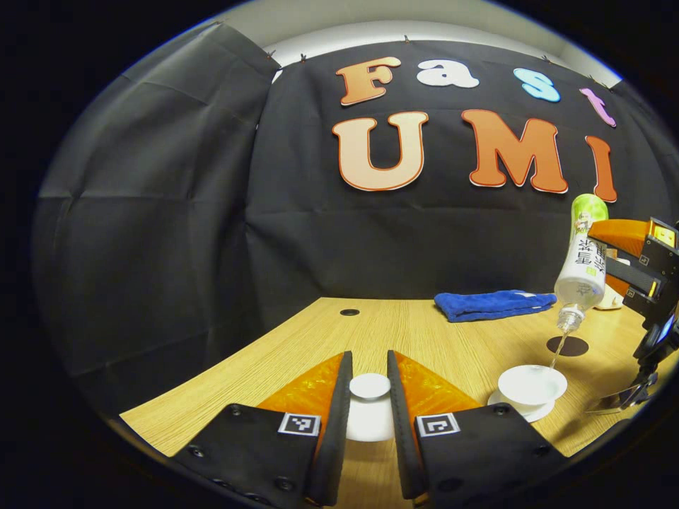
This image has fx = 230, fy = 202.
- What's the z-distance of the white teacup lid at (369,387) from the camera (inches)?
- 3.9 inches
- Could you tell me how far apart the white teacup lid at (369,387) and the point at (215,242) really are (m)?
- 0.597 meters
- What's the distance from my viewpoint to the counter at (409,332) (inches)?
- 18.3 inches
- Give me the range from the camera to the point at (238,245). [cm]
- 66.3 centimeters
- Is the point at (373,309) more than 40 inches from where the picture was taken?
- no
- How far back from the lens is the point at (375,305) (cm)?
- 68.1 centimeters
